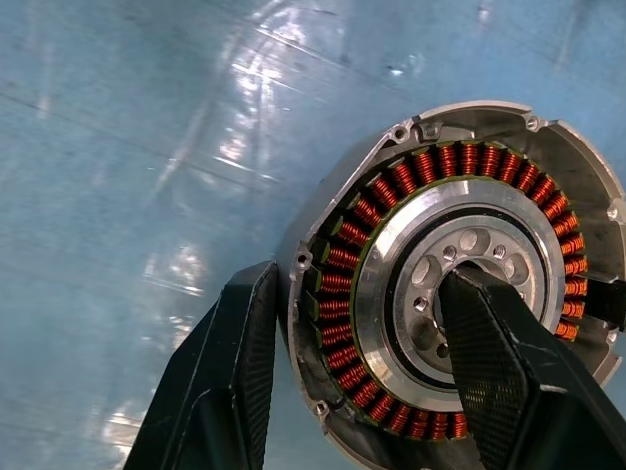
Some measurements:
What distance is there between the surface at <620, 274> and the surface at <433, 330> (millimeters)? Just the number. Answer: 57
How far away does the surface at <108, 418> sit from the point where this was shot (millimeters)? Just the number. Answer: 105
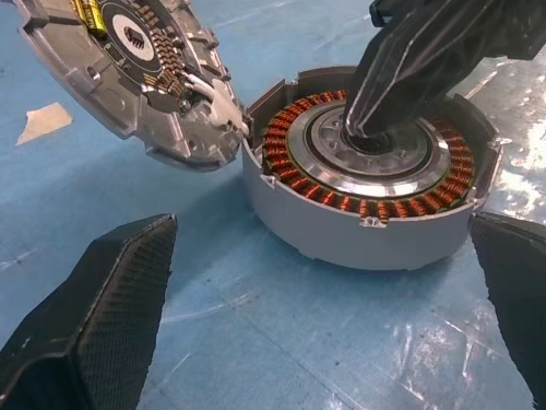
What distance is there between the surface at <442, 106> and the surface at <295, 109> (millimeters)? Just the number. Answer: 61
How far away does the surface at <300, 104> sit from the point where this was shot (millimeters)? Just the number. Answer: 177
